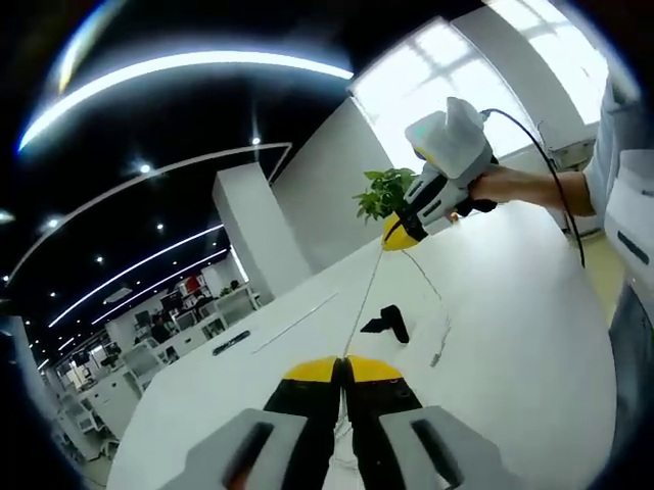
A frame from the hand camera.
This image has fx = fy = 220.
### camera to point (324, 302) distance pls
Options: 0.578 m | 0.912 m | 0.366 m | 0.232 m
0.578 m

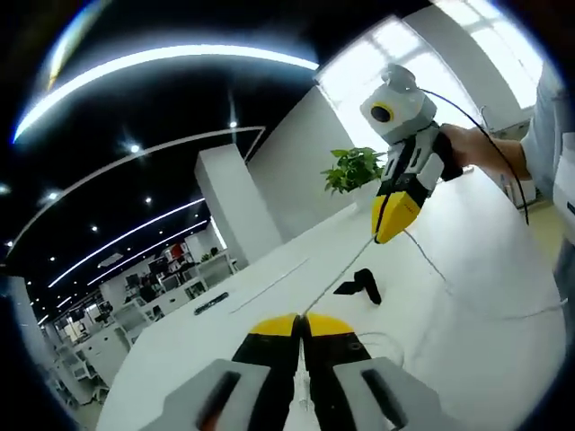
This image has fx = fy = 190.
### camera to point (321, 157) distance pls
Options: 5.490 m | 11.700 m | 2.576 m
2.576 m

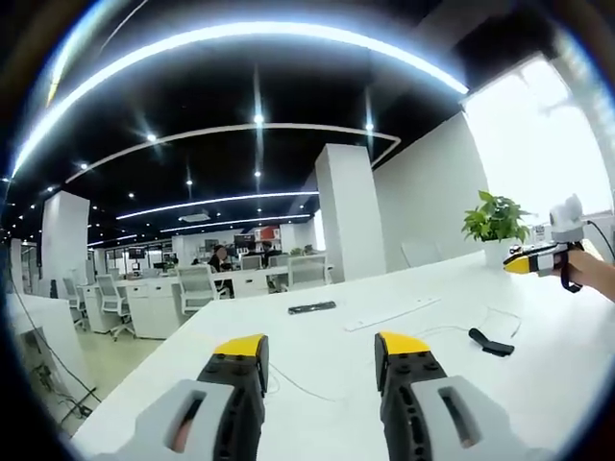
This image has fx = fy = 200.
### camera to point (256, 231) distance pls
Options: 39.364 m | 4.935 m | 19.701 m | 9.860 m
4.935 m

